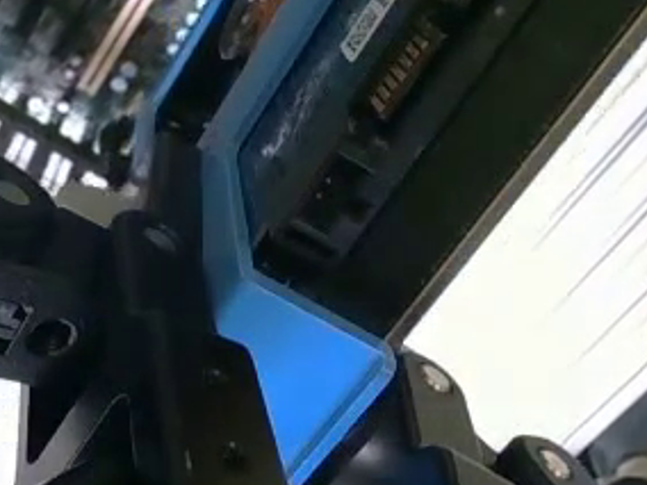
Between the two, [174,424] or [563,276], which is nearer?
[174,424]

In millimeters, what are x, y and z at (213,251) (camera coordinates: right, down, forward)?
(-15, 1, 122)

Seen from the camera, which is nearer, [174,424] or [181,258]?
[174,424]

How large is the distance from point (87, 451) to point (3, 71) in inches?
15.29

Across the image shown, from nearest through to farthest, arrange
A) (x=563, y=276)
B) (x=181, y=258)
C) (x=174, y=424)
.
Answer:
(x=174, y=424) → (x=181, y=258) → (x=563, y=276)

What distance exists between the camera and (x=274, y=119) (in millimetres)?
141

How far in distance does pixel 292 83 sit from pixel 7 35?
1.099ft

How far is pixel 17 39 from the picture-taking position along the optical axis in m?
0.432

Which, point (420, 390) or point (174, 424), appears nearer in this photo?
point (174, 424)

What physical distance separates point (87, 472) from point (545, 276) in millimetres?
502

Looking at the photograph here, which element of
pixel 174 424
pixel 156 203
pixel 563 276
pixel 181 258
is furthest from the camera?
pixel 563 276

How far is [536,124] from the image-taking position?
121 millimetres

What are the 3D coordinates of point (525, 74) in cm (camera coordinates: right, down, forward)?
(2.5, -2.1, 11.8)

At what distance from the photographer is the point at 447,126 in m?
0.120

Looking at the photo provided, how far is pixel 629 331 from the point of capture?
585 millimetres

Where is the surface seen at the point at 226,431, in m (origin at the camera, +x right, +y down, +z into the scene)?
(-0.009, 0.017, 0.082)

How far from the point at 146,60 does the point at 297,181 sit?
33.4 centimetres

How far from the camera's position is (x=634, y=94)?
50.4 cm

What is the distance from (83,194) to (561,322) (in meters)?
0.491

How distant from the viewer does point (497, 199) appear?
125 mm

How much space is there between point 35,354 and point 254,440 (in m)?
0.033

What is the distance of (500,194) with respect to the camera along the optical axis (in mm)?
124

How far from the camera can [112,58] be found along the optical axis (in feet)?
1.411
